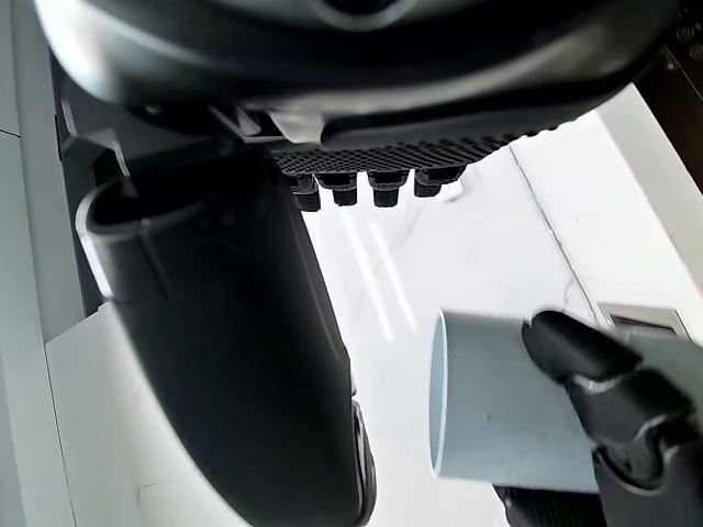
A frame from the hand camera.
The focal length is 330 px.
Question: Check whether the distance from the camera to the spot at x=618, y=97 exceeds 700 mm. Yes or no?
Answer: no

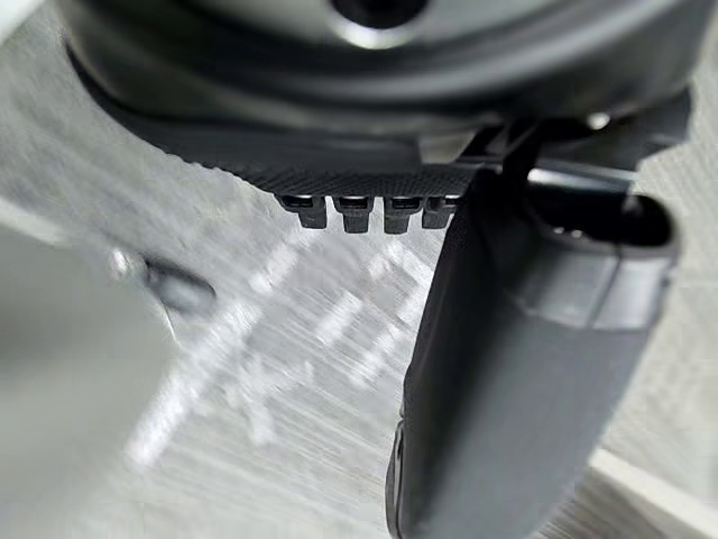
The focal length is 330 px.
Question: Check whether the distance from the camera to the spot at x=389, y=513 exceeds 45 mm. Yes or no?
Answer: yes

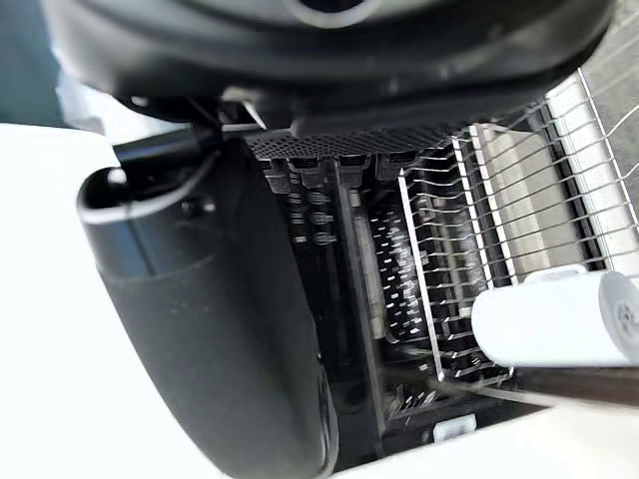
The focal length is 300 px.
Question: Check whether the distance from the camera to the spot at x=512, y=324 exceeds 580 mm. Yes or no?
Answer: no

